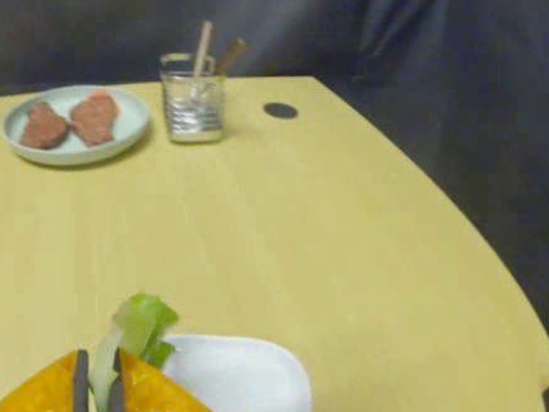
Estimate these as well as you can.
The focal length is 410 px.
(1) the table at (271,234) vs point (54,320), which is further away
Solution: the table at (271,234)
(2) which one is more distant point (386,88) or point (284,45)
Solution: point (386,88)
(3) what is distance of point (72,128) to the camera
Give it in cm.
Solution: 52.7 cm
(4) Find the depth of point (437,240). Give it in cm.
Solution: 48.1 cm
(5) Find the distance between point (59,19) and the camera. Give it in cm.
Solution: 64.0 cm
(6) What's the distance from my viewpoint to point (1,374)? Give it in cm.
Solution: 24.0 cm
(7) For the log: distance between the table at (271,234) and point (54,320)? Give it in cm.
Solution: 23.9 cm
